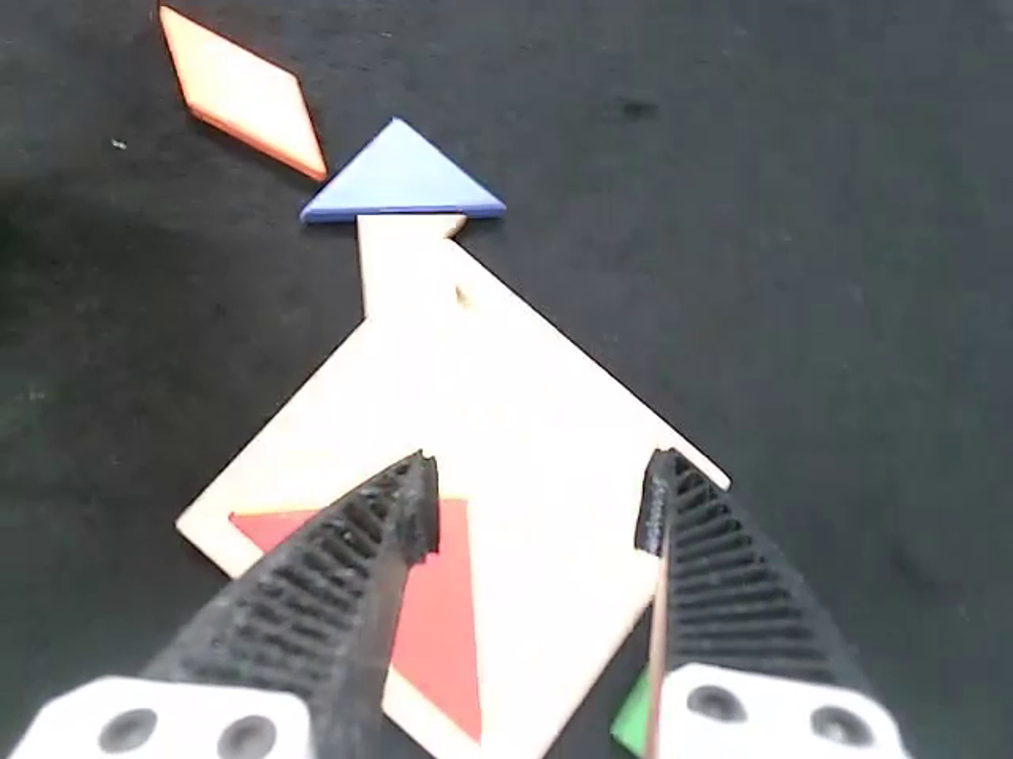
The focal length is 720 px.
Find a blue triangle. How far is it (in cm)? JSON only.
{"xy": [405, 181], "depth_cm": 24.9}
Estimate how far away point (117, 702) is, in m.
0.074
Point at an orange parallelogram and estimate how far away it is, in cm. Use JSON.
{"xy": [239, 90], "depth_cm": 24.8}
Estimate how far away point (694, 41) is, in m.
0.285
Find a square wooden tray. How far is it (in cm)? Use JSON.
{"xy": [523, 396], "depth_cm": 24.0}
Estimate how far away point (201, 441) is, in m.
0.223
